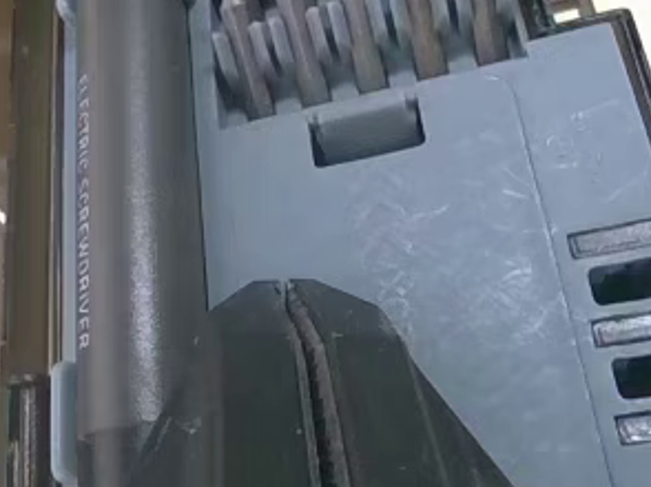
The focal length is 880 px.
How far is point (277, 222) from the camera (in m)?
0.111
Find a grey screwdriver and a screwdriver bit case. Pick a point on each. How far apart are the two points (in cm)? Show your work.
Grey screwdriver: pixel (140, 282), depth: about 10.4 cm
Screwdriver bit case: pixel (490, 195), depth: about 10.4 cm
Gap across the image: about 4.3 cm
Depth gap = 10.4 - 10.4 = 0.0 cm
Distance = sqrt(gap across the image^2 + depth gap^2) = sqrt(4.3^2 + 0.0^2) = 4.3 cm
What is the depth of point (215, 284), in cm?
10.8
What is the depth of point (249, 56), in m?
0.121
